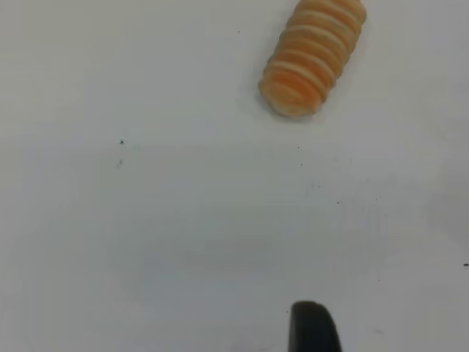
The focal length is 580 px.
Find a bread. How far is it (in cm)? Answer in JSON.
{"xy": [317, 40], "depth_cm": 50.4}
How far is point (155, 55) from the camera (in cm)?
55.0
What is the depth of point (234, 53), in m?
0.549
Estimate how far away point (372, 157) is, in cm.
49.8
